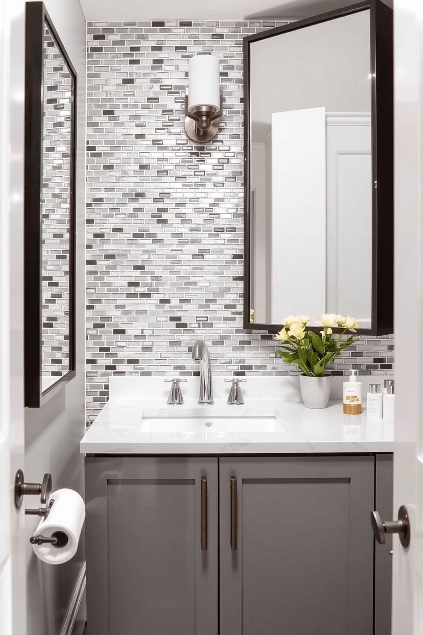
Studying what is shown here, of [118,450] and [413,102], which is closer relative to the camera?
[413,102]

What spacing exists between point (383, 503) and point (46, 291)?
1.12 m

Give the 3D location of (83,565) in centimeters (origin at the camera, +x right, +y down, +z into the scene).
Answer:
(-53, 104, 201)

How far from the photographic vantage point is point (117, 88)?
6.33 feet

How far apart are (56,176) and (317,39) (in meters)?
1.12

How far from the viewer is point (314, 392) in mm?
1788

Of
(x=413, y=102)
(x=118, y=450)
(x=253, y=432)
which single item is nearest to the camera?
(x=413, y=102)

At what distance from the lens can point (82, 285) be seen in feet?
6.29

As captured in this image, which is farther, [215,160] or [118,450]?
[215,160]

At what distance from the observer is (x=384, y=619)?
1401 millimetres

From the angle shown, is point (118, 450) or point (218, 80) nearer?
point (118, 450)

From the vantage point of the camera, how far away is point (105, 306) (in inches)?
76.9

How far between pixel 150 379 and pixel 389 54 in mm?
1471

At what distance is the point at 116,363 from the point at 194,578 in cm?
87

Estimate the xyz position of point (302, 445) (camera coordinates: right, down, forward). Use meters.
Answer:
(0.26, 0.37, 1.39)

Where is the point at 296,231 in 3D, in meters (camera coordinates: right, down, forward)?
(0.32, -0.33, 1.84)

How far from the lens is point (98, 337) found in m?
1.96

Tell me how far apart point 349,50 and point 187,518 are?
65.3 inches

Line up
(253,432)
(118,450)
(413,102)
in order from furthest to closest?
(253,432) → (118,450) → (413,102)

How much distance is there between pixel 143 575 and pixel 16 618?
752 millimetres

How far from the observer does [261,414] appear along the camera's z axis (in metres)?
1.75

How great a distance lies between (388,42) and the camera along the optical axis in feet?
5.47

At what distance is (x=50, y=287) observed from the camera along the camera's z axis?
51.6 inches
